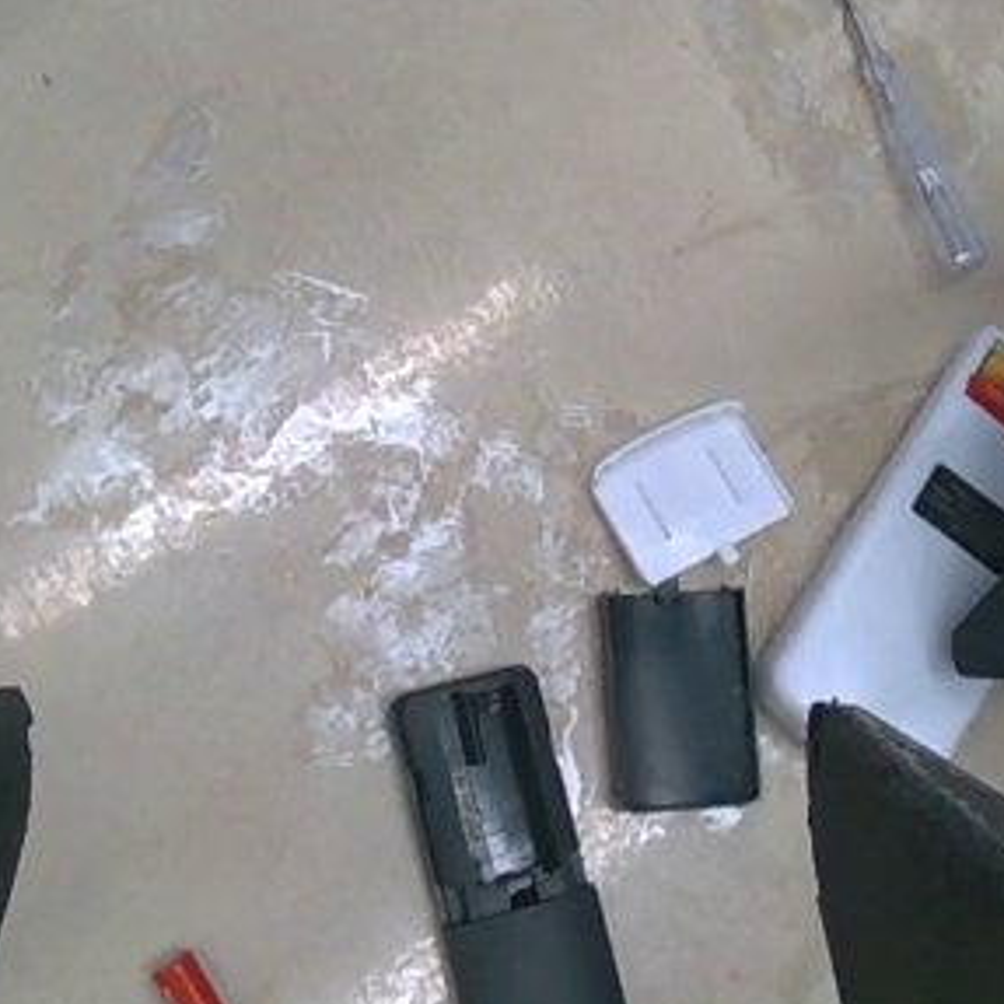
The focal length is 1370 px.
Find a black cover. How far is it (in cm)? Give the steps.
Location: (680, 683)
Edge pixels: (669, 588), (687, 805)
Size in the image = √((687 - 669)² + (805 - 588)²) = 218 px
Physical size ≈ 5.5 cm
Depth = focal length × physical size / size in the image = 1370 × 5.5 / 218 = 34.6 cm
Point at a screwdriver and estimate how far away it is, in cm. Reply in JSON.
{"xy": [921, 162], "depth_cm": 40.5}
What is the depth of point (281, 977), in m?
0.32
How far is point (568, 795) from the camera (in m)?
0.34
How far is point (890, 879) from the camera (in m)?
0.12
